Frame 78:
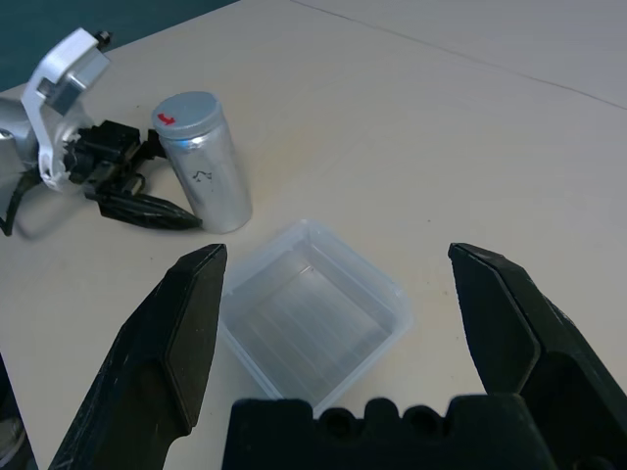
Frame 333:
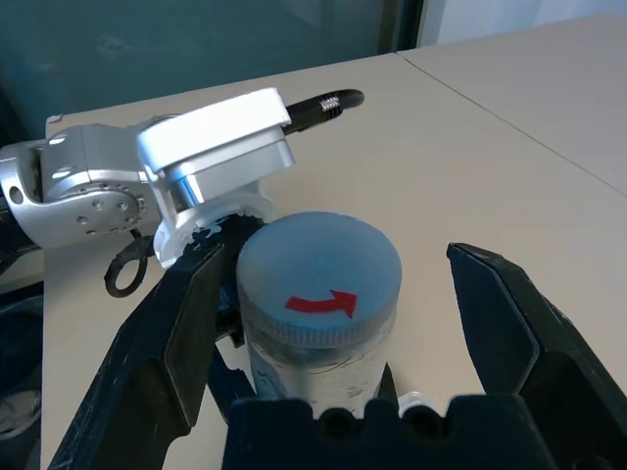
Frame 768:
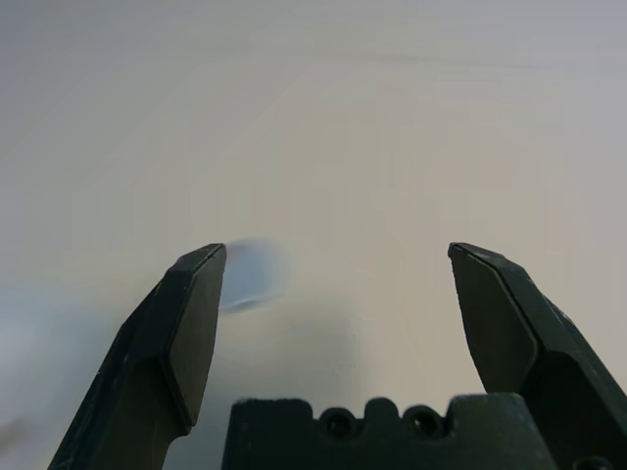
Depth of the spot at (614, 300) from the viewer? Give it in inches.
I'd estimate 9.2 in.
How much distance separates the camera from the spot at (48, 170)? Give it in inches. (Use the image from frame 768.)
Depth: 14.0 in.
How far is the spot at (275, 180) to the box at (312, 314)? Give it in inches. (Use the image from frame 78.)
Around 6.5 in, point to point.
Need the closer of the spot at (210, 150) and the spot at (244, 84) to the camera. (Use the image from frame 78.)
Should be the spot at (210, 150).
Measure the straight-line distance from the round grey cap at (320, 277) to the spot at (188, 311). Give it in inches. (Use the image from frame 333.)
Looks like 1.8 in.
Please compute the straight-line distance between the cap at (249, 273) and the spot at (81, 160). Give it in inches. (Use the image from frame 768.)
About 8.6 in apart.
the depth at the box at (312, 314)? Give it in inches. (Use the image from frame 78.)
Approximately 11.6 in.
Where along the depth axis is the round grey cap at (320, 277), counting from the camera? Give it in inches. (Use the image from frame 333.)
About 4.9 in.
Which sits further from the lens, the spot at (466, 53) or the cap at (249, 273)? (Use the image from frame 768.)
The spot at (466, 53), I'd say.
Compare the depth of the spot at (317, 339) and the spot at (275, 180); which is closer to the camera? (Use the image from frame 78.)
The spot at (317, 339), by the look of it.
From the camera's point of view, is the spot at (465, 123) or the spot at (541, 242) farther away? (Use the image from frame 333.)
Farther: the spot at (465, 123)
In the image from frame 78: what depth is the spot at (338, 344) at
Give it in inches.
10.9 in.
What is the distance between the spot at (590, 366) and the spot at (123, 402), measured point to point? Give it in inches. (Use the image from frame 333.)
It comes to 3.4 in.
